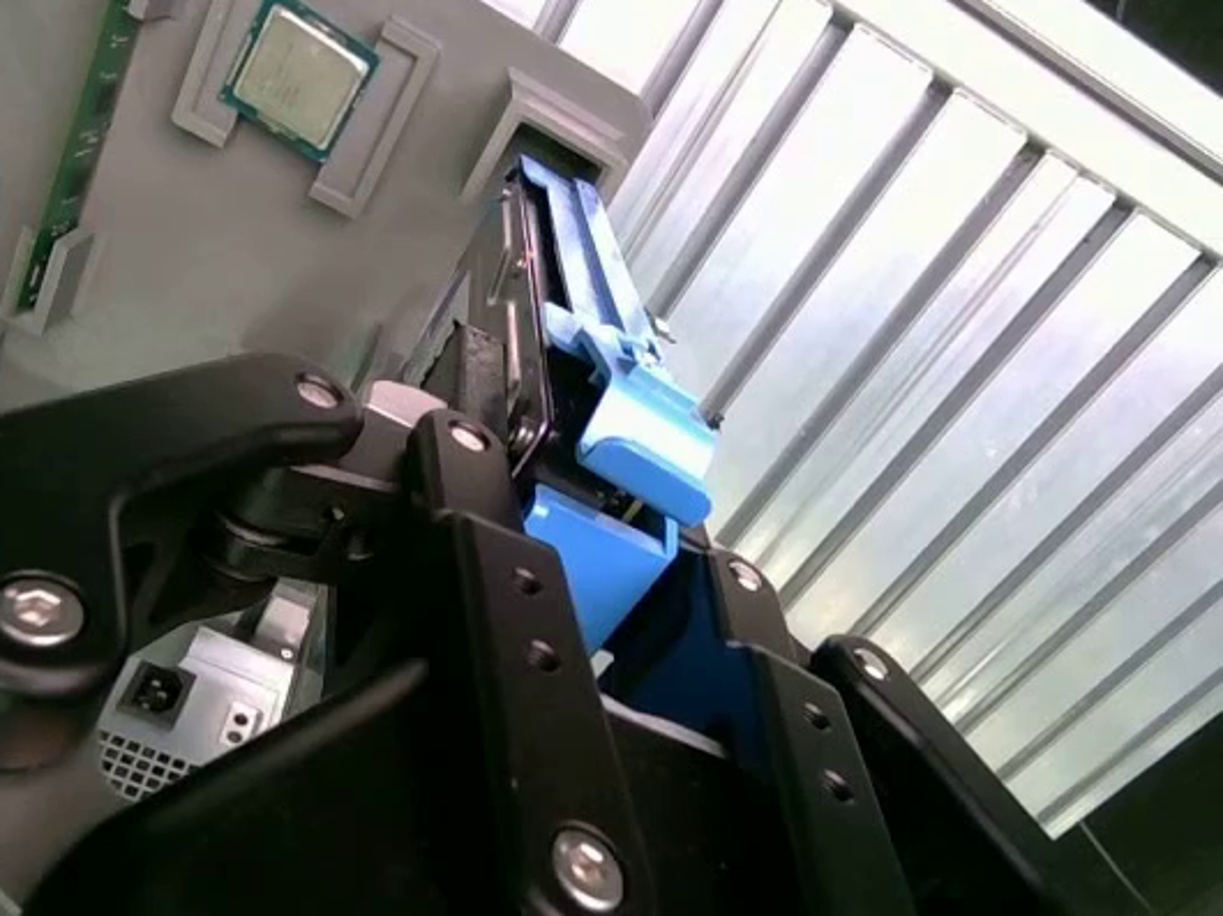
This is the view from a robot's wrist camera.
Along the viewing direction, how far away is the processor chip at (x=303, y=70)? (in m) Around 0.273 m.
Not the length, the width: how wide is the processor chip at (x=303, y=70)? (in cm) Around 3.6 cm, I'd say.
